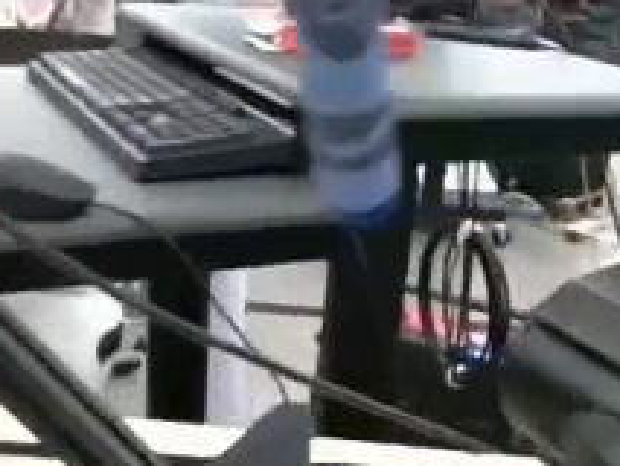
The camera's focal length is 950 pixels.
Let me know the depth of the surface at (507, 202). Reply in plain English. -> It's about 350.2 cm away.
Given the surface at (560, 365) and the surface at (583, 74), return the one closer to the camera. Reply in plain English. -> the surface at (560, 365)
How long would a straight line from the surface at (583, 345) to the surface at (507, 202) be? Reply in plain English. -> That's roughly 321.8 cm.
